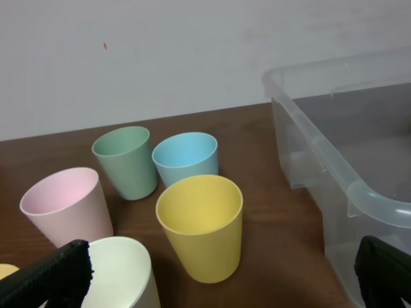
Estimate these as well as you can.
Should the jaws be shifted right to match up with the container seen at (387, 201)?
yes
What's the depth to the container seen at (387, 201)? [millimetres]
150 millimeters
